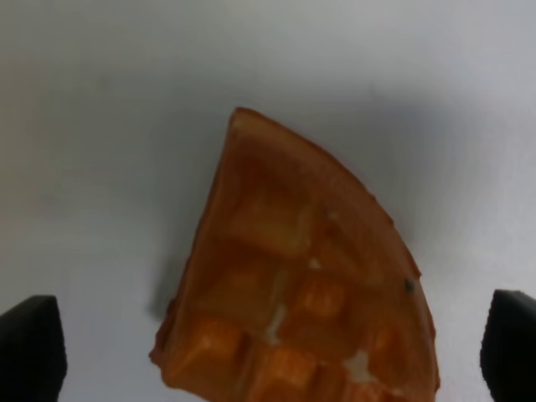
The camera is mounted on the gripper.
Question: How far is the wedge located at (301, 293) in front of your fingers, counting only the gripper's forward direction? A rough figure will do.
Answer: about 1 cm

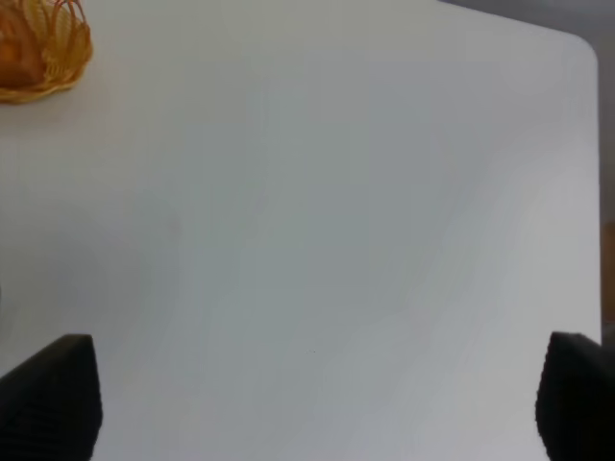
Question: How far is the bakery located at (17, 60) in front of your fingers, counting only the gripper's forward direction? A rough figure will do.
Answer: about 37 cm

